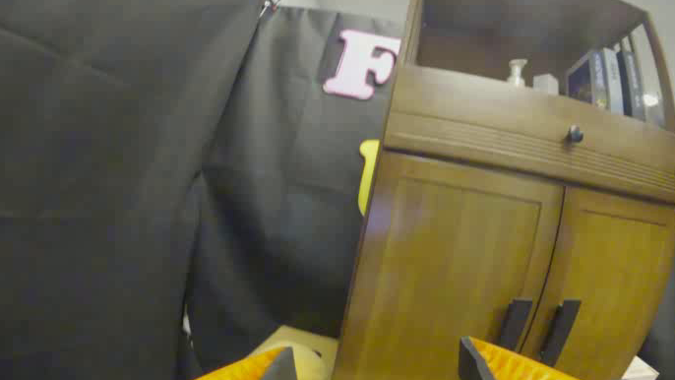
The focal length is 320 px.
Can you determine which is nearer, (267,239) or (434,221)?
(434,221)

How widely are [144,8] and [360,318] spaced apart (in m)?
0.979

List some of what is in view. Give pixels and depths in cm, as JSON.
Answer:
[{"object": "shoe cabinet", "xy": [503, 265], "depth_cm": 43.1}]

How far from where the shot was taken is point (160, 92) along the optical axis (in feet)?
2.522

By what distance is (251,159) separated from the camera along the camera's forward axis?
109.0cm

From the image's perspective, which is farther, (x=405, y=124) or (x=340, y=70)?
(x=340, y=70)

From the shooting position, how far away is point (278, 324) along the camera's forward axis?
1057mm

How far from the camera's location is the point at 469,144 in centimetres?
45.0

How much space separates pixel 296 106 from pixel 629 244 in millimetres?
1100

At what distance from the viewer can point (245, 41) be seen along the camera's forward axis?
1083 millimetres

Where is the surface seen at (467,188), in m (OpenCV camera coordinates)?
(0.197, -0.003, 0.448)

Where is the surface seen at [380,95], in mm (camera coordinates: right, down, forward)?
(151, -391, 1096)

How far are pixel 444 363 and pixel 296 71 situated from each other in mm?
1148

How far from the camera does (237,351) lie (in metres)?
1.030

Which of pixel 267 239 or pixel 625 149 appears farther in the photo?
pixel 267 239

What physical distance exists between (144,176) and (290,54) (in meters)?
0.748

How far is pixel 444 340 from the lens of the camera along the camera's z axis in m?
0.446

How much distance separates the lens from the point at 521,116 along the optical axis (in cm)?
43.6
